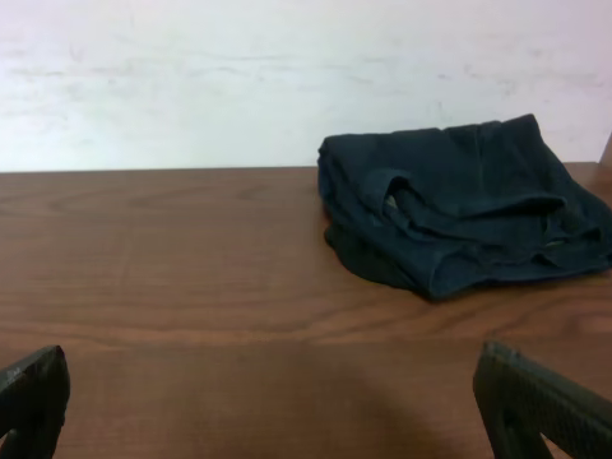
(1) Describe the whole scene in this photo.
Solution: A crumpled piece of dark navy fabric lies on a brown wooden surface, toward the right near the back edge. Behind the surface is a whitish background with faint horizontal streaks. Two black gripper fingers show at the lower left and lower right corners.
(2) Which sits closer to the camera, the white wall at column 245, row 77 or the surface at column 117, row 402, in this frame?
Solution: surface at column 117, row 402
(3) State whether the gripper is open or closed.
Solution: Open, with jaws wide apart
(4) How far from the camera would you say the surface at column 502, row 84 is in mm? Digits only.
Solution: 595
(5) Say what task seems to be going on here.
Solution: The gripper seems to be about to handle the crumpled dark cloth, perhaps to pick it up or fold it.
